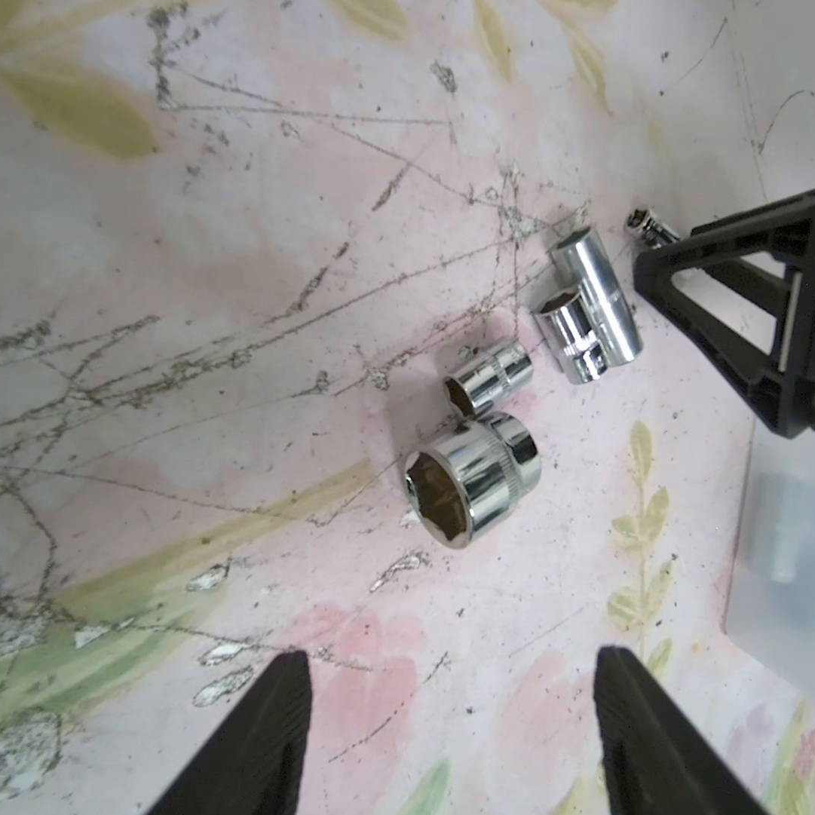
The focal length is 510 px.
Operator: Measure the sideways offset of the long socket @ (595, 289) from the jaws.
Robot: 5.0 centimetres to the right
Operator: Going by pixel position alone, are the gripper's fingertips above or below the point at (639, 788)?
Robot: Above
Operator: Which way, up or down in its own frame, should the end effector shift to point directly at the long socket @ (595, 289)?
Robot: Up
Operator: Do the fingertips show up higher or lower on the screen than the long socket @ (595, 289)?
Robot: Lower
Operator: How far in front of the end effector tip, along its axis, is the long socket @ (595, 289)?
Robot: Approx. 11.1 centimetres
